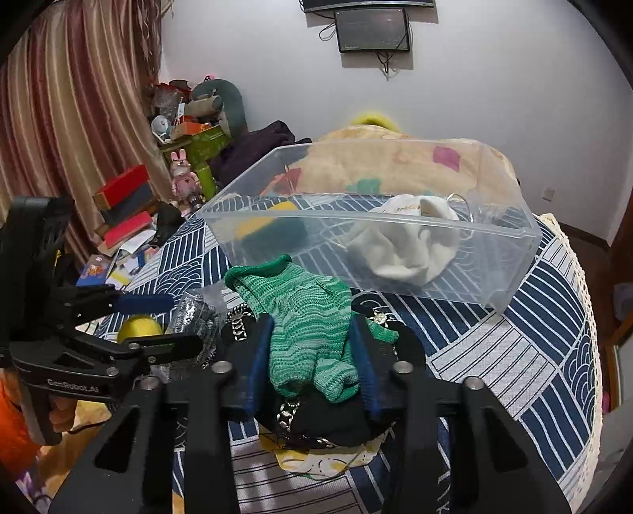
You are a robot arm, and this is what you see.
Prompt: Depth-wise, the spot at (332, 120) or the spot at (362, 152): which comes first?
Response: Of the spot at (332, 120) and the spot at (362, 152), the one in front from the camera's view is the spot at (362, 152).

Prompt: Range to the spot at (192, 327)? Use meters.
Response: The estimated depth of the spot at (192, 327) from the camera is 0.145 meters.

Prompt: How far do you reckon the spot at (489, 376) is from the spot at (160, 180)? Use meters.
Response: The spot at (489, 376) and the spot at (160, 180) sit about 1.902 meters from each other.

